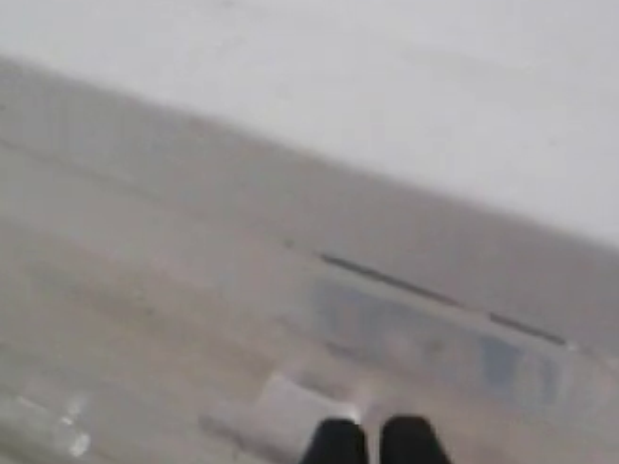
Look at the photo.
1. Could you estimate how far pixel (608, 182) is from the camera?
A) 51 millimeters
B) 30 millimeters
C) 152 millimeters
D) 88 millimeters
D) 88 millimeters
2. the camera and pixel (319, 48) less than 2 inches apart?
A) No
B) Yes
A) No
